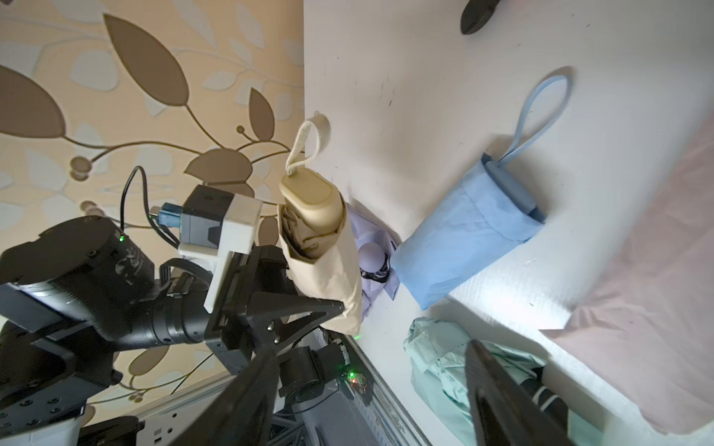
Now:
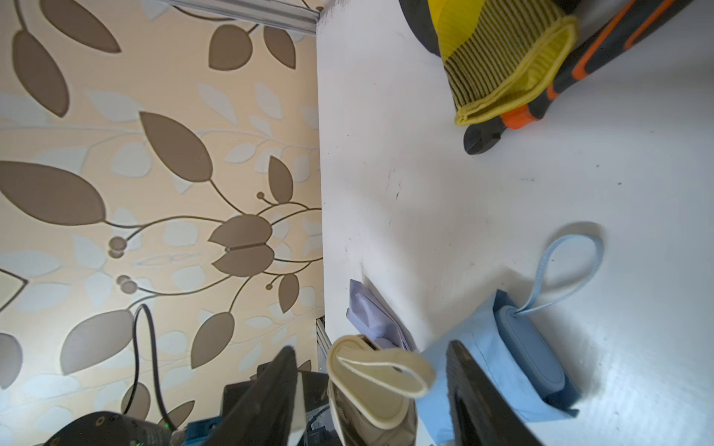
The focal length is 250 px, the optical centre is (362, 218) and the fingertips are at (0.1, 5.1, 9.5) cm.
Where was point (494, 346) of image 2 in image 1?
[481, 186]
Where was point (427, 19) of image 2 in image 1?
out of view
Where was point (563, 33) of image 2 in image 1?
out of view
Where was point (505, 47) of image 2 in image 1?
out of view
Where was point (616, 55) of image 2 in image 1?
out of view
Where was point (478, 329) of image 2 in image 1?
[467, 181]
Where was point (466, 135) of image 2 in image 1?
[463, 16]
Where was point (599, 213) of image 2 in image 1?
[574, 57]
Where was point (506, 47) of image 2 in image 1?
out of view
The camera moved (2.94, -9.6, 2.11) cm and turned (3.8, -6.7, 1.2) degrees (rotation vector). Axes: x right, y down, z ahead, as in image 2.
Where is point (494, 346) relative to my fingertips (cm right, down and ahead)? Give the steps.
In image 1: (481, 186)
Lens distortion: small, but non-square pixels can throw off triangulation
Depth ~ 17.4 cm
Right of the camera ~ 9.2 cm
Down from the camera ~ 8.3 cm
From the fingertips = (right, down, depth) - fingertips = (9.2, 8.3, 17.4) - (0.1, 5.1, 9.5) = (9.1, 3.2, 7.9) cm
Would the fingertips close on that exact spot? no
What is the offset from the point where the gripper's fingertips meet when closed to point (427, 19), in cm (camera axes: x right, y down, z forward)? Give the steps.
In image 1: out of view, so can't triangulate
Depth ~ 21.5 cm
Right of the camera ~ 5.6 cm
Down from the camera ~ -16.0 cm
From the fingertips = (right, down, depth) - fingertips = (5.6, -16.0, 21.5) - (0.1, 5.1, 9.5) = (5.5, -21.1, 12.0) cm
Would the fingertips close on that exact spot? no
